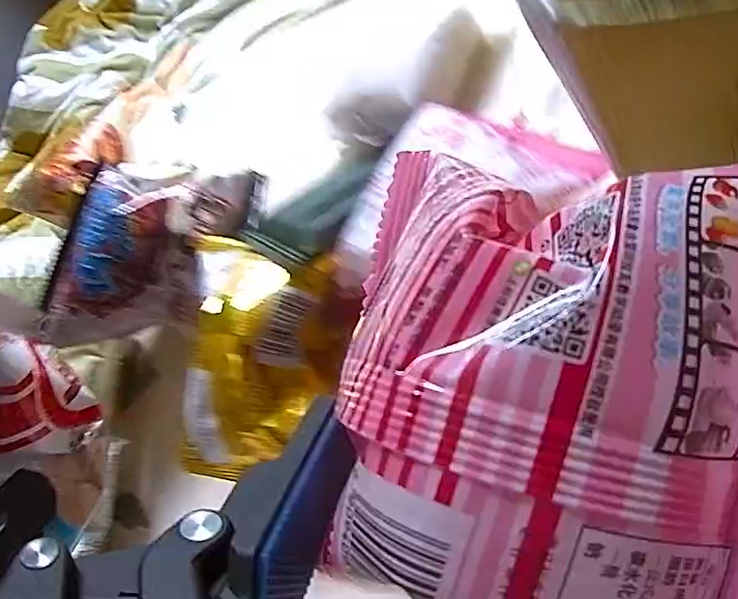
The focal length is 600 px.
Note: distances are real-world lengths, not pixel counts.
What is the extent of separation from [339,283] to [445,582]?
0.532 ft

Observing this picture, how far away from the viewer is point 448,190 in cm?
12.4

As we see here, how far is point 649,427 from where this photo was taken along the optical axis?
0.071 m

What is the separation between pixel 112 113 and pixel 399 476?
1.315ft

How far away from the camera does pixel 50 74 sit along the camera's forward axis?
41.59 inches

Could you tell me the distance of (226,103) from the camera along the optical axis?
0.423 metres

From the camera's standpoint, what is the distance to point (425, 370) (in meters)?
0.091

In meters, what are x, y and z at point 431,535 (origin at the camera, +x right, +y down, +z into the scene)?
(0.008, 0.034, 0.081)

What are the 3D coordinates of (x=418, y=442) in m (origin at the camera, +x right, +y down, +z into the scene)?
(0.007, 0.021, 0.086)

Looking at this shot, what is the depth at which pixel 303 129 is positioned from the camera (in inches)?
13.87

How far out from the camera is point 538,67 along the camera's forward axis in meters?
0.268

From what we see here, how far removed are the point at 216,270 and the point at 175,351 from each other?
0.102 m

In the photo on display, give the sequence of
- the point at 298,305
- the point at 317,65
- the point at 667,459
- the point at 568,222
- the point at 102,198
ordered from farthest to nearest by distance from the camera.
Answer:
the point at 317,65
the point at 102,198
the point at 298,305
the point at 568,222
the point at 667,459

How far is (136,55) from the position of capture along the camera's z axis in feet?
3.597

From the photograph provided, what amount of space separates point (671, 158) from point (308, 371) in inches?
6.60

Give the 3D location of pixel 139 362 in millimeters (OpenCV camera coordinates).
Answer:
(-147, 41, 356)

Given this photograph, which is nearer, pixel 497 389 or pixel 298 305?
pixel 497 389

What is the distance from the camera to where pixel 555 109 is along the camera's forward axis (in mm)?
251

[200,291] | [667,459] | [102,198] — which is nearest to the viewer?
[667,459]

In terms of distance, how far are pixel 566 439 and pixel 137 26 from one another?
1.318 m

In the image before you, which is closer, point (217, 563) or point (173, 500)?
point (217, 563)

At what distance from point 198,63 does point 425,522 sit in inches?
39.38
